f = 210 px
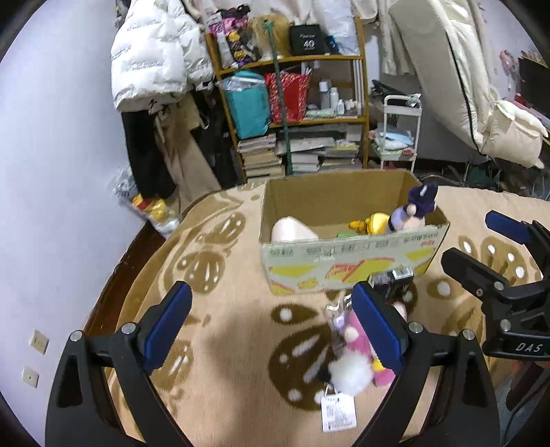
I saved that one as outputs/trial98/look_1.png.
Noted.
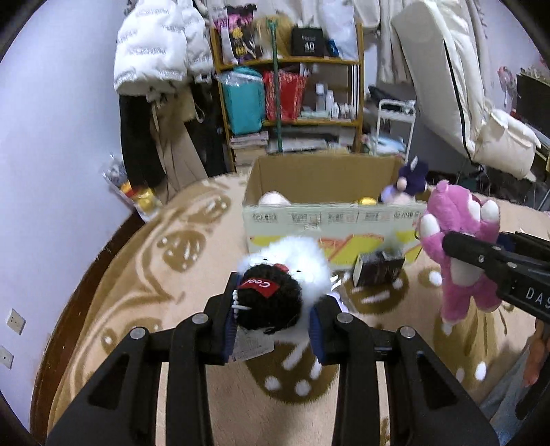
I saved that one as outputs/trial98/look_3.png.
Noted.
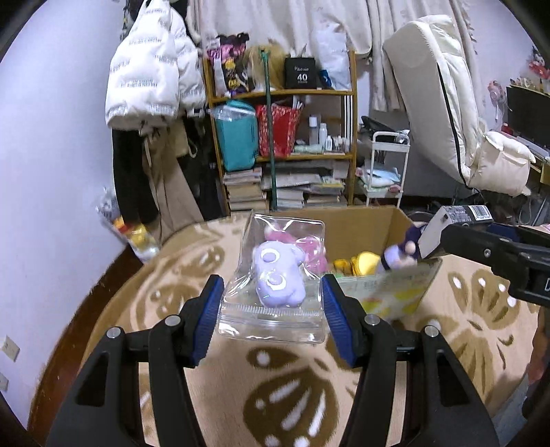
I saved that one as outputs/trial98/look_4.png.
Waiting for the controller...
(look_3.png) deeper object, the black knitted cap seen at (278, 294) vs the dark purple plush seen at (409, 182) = the dark purple plush
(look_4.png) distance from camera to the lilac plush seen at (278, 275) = 11.9 cm
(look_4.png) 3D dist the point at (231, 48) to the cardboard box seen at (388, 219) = 92.0 cm
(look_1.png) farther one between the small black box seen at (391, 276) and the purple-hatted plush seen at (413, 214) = the small black box
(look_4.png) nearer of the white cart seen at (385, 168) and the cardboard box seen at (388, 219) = the cardboard box
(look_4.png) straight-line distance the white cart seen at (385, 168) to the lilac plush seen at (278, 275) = 106.4 cm
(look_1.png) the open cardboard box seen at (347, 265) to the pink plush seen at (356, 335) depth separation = 4.1 cm
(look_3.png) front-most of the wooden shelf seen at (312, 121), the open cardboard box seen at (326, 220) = the open cardboard box
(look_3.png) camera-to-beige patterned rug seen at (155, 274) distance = 30.4 cm
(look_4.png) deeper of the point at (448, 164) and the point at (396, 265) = the point at (448, 164)
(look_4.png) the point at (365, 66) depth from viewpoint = 89.7 cm
